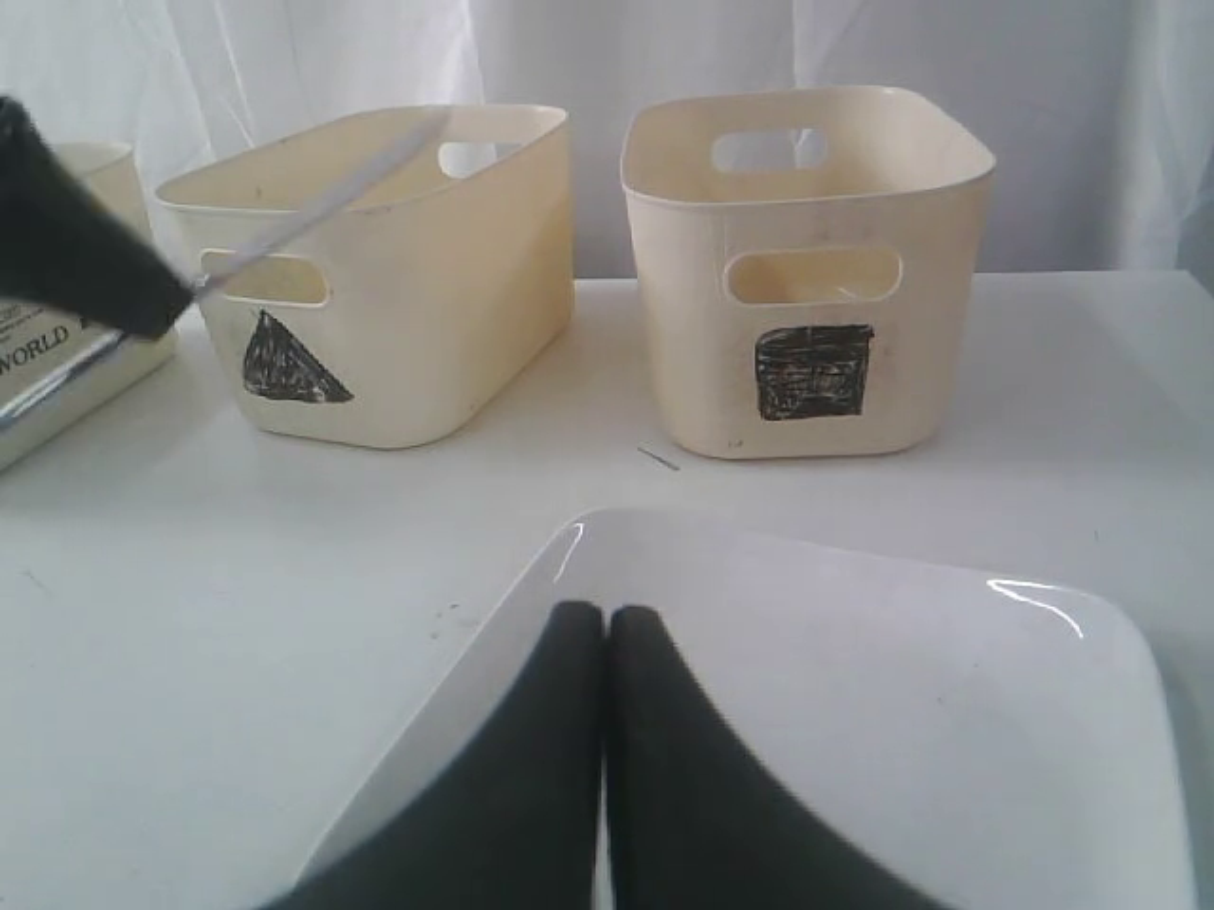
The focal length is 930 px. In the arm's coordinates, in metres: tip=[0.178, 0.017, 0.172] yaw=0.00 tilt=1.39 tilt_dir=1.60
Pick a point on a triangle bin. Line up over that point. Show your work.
Triangle bin: pixel (437, 285)
Where the gripper would land: below the picture
Error right in the picture ≈ -0.094 m
Error up in the picture ≈ 0.361 m
Picture right, in the arm's axes = (cos(yaw), sin(yaw)) = (cos(0.00), sin(0.00)) = (1.000, 0.000)
Picture up, in the arm's axes = (-sin(yaw), cos(yaw)) = (0.000, 1.000)
Move = error right × picture right + error up × picture up = -0.094 × (1.000, 0.000) + 0.361 × (0.000, 1.000) = (-0.094, 0.361) m
Target = tip + move = (0.178, 0.017) + (-0.094, 0.361) = (0.084, 0.378) m
Distance to move = √((-0.094)² + 0.361²) = 0.373 m
Already lined up (within 0.02 m)? 0.373 ≥ 0.02, so no
